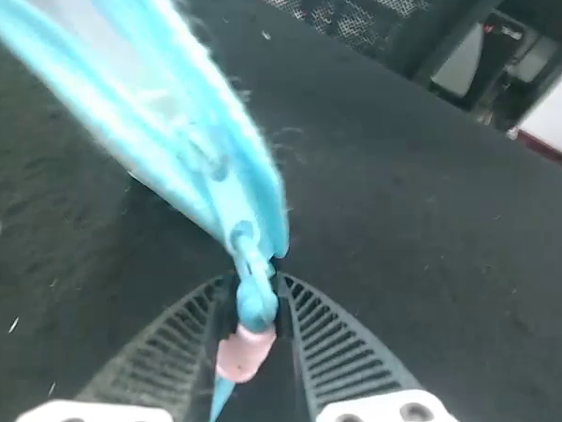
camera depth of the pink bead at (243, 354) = 5.0 inches
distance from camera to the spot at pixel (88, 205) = 10.2 inches
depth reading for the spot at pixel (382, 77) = 15.3 inches
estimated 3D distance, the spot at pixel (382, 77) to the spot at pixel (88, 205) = 10.8 inches
